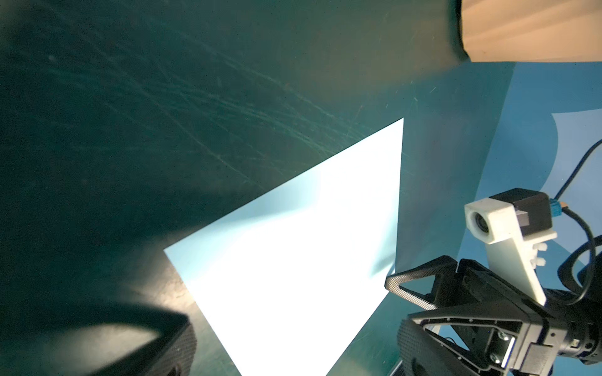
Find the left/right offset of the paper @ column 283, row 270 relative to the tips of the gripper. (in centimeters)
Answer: left: 0.9 cm
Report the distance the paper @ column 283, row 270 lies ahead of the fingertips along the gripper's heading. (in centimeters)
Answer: 3.3 cm
